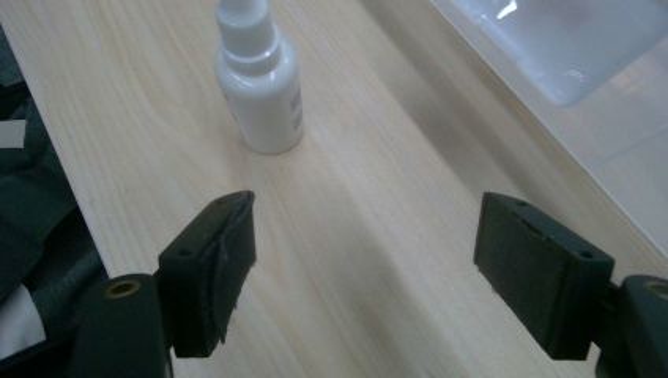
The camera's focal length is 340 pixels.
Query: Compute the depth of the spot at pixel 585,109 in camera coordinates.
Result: 18.2 centimetres.
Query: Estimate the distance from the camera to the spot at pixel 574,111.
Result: 18.2 centimetres.
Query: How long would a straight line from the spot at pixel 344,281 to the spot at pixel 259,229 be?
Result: 4.5 centimetres.
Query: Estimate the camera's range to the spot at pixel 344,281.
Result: 15.0 centimetres.
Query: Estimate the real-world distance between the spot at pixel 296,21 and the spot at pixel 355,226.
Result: 12.0 centimetres.
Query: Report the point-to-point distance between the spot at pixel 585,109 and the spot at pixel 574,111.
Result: 0.6 centimetres.
